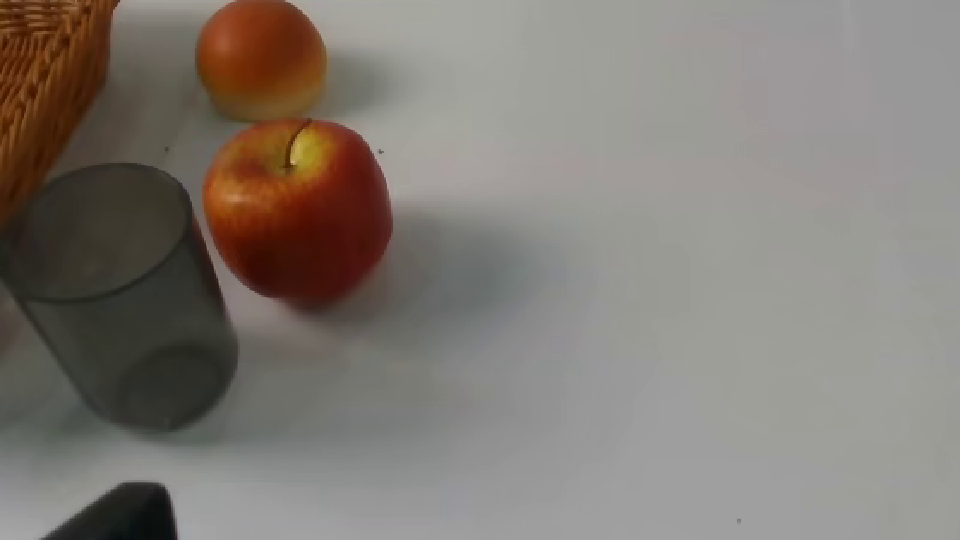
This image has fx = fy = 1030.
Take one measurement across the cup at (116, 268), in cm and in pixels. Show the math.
Real size: about 11.0 cm
Endpoints: (55, 178), (210, 408)
Size in the image = sqrt((210 - 55)^2 + (408 - 178)^2) = 277 px
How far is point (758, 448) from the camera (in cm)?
41.2
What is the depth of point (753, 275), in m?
0.474
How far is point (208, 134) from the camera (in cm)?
54.9
